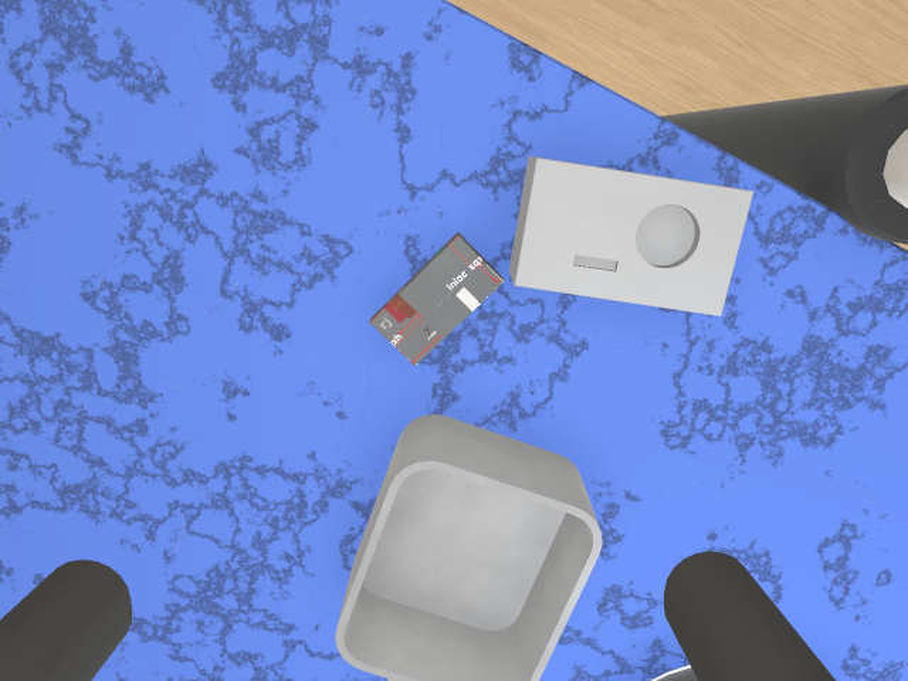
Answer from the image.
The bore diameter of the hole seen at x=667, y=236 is 0.03 metres.
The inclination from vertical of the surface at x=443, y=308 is 90 deg.
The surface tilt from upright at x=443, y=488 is 90 deg.
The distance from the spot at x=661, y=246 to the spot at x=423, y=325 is 0.15 metres.
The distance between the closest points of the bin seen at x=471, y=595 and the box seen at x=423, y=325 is 0.04 metres.
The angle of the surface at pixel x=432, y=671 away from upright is 0 deg.
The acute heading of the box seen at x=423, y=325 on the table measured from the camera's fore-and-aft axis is 44 deg.
